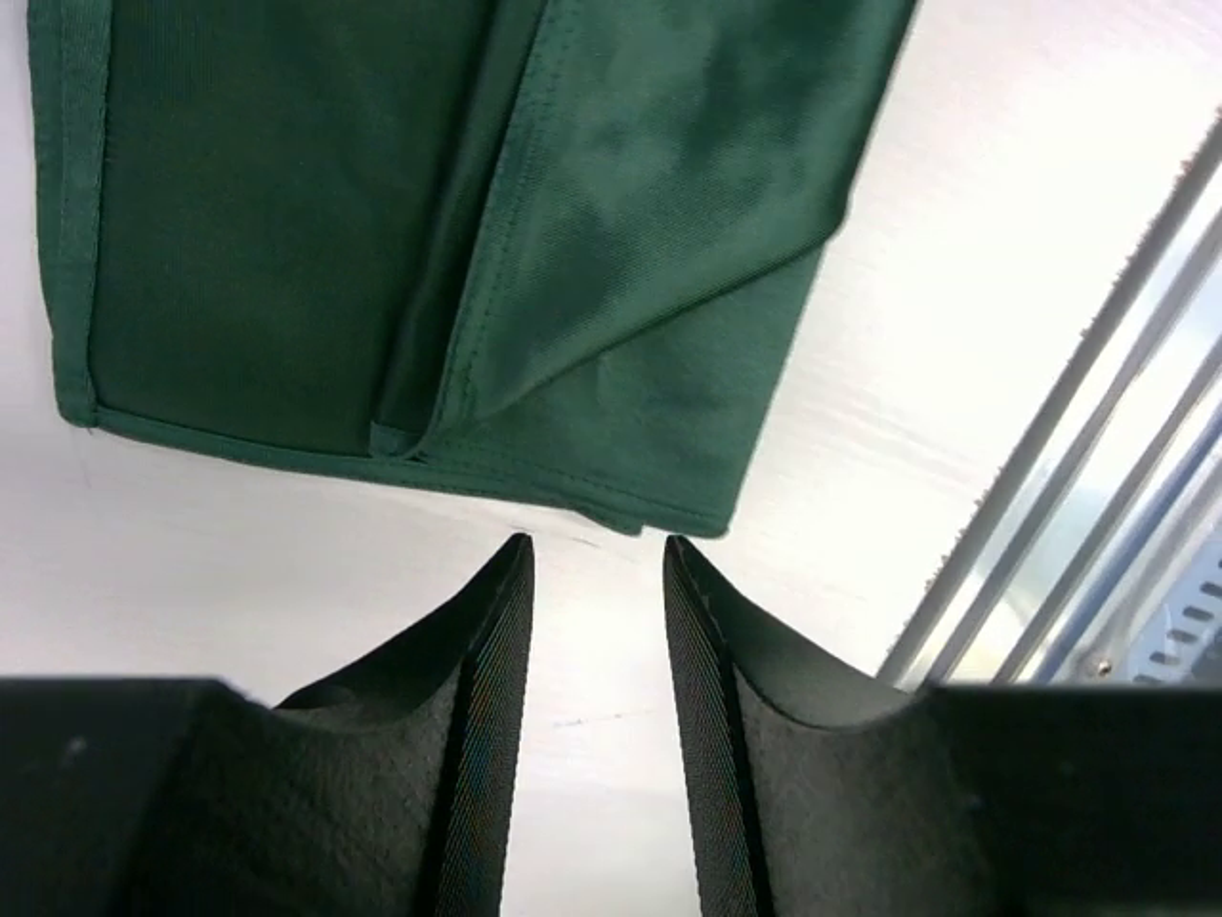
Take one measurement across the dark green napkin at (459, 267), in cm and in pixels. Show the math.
Real size ~ 17.3 cm
Opposite edges: (42, 267), (814, 267)
Size in the image = 814 - 42 = 772 px
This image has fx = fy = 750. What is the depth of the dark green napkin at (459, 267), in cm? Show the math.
Depth = focal length * real size / size in the image = 750 * 17.3 / 772 = 16.8 cm
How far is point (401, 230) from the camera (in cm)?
16.9
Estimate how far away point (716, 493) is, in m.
0.200
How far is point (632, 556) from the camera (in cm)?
22.2
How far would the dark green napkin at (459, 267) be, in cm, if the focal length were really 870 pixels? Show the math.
Depth = focal length * real size / size in the image = 870 * 17.3 / 772 = 19.5 cm
